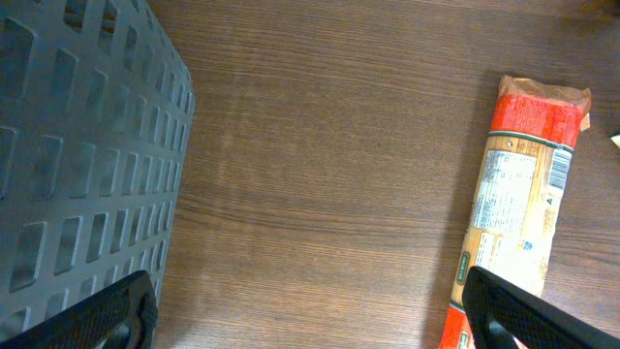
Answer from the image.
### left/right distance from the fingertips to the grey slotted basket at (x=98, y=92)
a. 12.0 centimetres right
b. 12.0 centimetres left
b.

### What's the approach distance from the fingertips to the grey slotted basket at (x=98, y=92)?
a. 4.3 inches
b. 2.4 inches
a.

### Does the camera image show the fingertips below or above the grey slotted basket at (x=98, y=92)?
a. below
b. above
a.

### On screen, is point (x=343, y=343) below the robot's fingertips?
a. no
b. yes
b.

